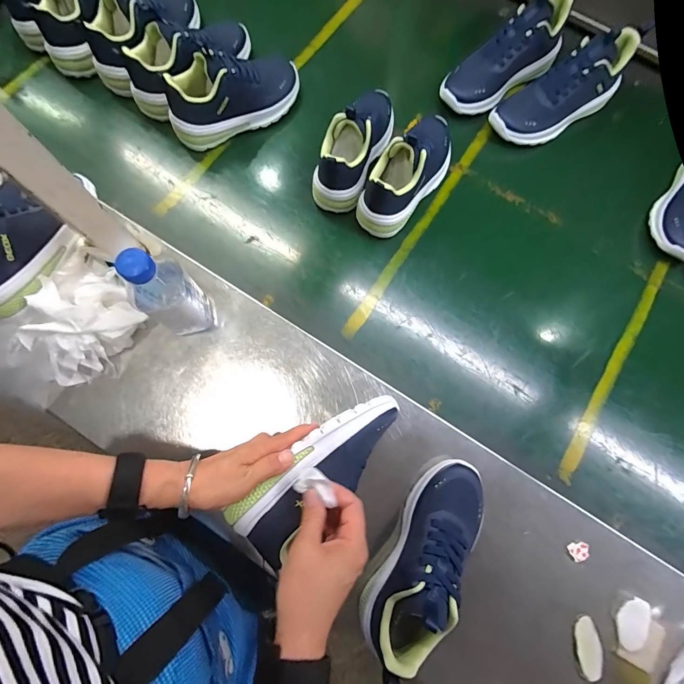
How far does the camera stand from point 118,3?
0.537 metres

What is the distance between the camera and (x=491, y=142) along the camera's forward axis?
0.628m

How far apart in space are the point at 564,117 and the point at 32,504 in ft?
2.717

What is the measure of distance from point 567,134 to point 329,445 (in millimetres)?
660

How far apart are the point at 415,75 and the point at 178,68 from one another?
0.720 m

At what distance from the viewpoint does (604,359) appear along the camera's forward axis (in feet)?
1.750

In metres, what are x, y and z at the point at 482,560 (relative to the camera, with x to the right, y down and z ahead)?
(0.171, 0.266, 0.447)

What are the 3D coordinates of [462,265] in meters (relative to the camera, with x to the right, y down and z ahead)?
(0.185, -0.117, 0.563)

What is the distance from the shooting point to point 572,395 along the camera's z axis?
0.520 metres

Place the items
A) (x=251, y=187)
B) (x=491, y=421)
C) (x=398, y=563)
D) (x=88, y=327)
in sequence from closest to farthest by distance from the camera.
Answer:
(x=398, y=563), (x=88, y=327), (x=491, y=421), (x=251, y=187)

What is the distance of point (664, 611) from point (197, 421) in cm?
61.3

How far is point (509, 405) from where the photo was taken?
1.689 ft

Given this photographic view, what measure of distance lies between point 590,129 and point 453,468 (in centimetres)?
62.9

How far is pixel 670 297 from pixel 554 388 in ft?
0.808

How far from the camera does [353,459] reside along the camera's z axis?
39.7 centimetres

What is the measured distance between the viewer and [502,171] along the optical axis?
62.2 centimetres

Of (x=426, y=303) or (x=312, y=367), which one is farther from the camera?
(x=426, y=303)

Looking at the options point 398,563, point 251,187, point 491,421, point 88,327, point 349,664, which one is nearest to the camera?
point 398,563

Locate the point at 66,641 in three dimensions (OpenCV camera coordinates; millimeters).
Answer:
(-174, 190, 232)

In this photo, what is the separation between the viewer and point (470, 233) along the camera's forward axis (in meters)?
0.579

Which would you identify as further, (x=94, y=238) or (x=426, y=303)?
(x=426, y=303)

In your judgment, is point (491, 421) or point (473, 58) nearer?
point (491, 421)

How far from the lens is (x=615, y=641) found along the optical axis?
16.71 inches
